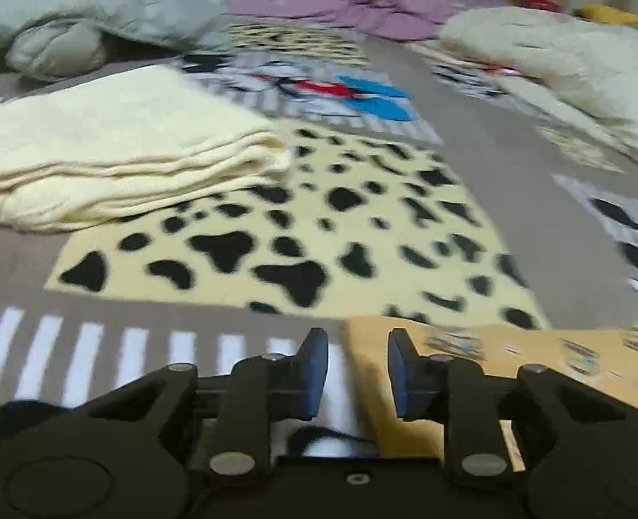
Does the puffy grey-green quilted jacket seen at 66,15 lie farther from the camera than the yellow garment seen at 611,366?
yes

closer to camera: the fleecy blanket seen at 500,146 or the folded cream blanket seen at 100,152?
the folded cream blanket

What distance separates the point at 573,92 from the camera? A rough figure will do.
about 0.74 m

